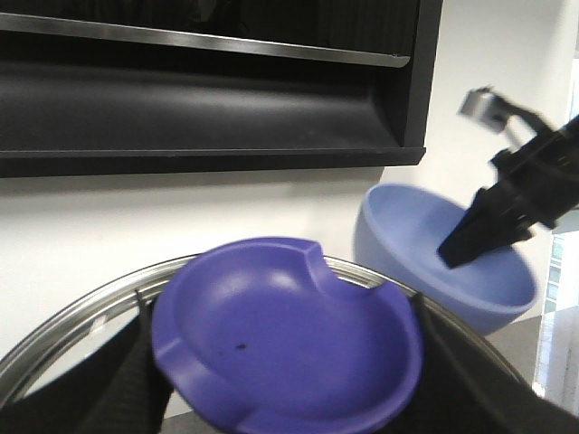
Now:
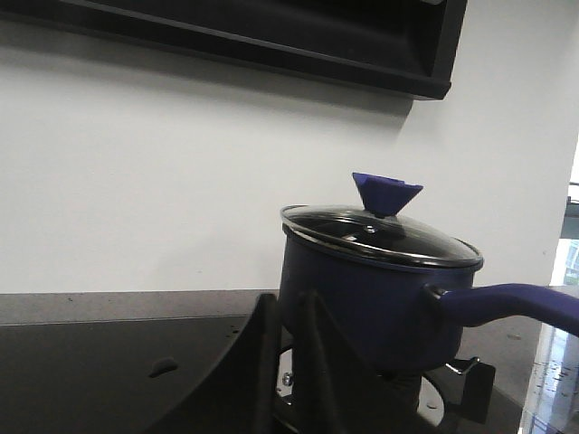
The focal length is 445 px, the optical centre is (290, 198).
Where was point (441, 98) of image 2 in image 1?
[416, 163]
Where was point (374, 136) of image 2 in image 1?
[348, 207]
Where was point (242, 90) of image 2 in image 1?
[194, 191]
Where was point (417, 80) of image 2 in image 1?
[388, 152]
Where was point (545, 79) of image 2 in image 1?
hidden
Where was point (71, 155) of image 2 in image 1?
out of view
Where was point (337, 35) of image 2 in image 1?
[294, 116]
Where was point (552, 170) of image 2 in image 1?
hidden
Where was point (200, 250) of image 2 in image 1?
hidden
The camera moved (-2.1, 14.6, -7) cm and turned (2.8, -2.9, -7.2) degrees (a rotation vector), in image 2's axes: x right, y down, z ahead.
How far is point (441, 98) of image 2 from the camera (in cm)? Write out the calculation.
Match in image 1: (416, 163)
Lens distortion: small
Corrected for the turn = (416, 163) rotated by (-2.8, 2.9, 7.2) degrees = (442, 202)
Parallax in y = 202 - 98 = 104 px
Pixels from centre = 202 - 198 = 4 px
Depth = (focal length * move down - pixels from centre * move ahead) / parallax = (445 * 14.6 - 4 * (-7)) / 104 = (6497 - (-28)) / 104 = 6525 / 104 = 62.7 cm
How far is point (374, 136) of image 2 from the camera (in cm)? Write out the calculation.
Match in image 1: (348, 207)
Lens distortion: small
Corrected for the turn = (348, 207) rotated by (-2.8, 2.9, 7.2) degrees = (368, 238)
Parallax in y = 238 - 136 = 102 px
Pixels from centre = 238 - 198 = 40 px
Depth = (focal length * move down - pixels from centre * move ahead) / parallax = (445 * 14.6 - 40 * (-7)) / 102 = (6497 - (-280)) / 102 = 6777 / 102 = 66.4 cm
